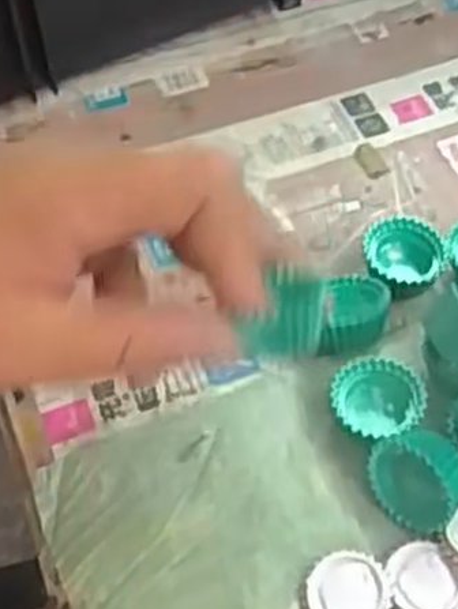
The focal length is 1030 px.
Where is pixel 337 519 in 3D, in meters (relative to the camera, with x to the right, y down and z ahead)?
(0.036, 0.072, 0.347)

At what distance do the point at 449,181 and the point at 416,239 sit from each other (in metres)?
0.048

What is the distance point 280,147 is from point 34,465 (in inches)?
7.00

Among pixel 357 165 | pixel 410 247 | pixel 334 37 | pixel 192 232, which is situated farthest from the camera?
pixel 334 37

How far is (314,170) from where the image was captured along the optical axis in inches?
17.45

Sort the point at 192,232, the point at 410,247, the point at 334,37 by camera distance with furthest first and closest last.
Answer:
1. the point at 334,37
2. the point at 410,247
3. the point at 192,232

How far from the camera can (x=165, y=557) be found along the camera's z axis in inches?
13.38

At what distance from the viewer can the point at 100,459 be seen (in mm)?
356

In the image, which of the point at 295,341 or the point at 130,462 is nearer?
the point at 295,341

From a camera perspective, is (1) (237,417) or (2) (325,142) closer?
(1) (237,417)

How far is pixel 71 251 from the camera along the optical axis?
0.277 metres

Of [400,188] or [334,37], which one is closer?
[400,188]

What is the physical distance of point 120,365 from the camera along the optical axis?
291 millimetres

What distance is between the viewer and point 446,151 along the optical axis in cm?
44.6

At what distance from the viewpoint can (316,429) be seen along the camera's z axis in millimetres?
365

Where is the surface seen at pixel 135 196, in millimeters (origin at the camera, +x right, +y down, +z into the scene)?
(-25, -29, 274)

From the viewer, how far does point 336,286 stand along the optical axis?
1.279ft

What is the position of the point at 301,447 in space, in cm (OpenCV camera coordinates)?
(2.6, 5.0, 36.3)

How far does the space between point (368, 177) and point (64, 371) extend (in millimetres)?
200

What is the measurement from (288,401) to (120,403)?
6.0 cm

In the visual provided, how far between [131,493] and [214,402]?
45 millimetres

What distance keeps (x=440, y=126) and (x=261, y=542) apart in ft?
0.702

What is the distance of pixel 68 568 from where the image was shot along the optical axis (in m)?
0.344
